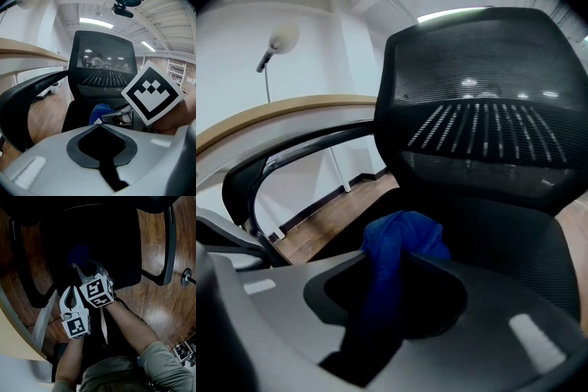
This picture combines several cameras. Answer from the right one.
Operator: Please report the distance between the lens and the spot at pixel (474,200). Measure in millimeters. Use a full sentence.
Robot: In camera coordinates, the spot at pixel (474,200) has a depth of 256 mm.
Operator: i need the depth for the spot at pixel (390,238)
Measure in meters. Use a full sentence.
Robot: The depth of the spot at pixel (390,238) is 0.096 m.
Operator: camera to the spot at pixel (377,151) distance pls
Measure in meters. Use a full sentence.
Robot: The spot at pixel (377,151) lies at roughly 1.515 m from the camera.
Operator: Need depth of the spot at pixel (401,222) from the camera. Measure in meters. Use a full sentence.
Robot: The depth of the spot at pixel (401,222) is 0.109 m.
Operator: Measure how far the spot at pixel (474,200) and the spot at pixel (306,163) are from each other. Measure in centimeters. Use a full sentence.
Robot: As the crow flies, the spot at pixel (474,200) to the spot at pixel (306,163) is 139.8 cm.
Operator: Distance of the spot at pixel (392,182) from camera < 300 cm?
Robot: Yes.
